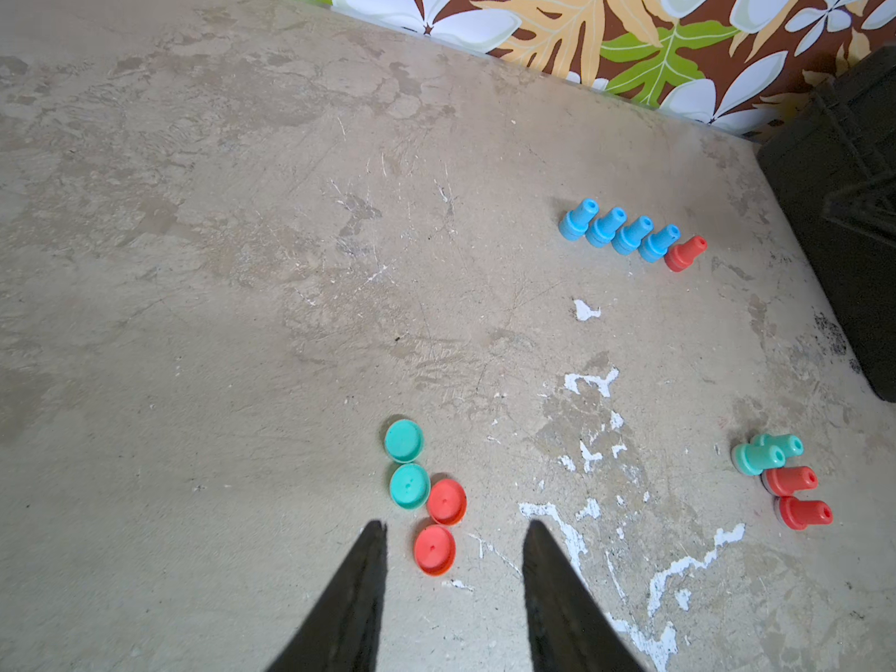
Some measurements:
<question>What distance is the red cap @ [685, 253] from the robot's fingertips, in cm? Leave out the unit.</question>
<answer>42.3</answer>
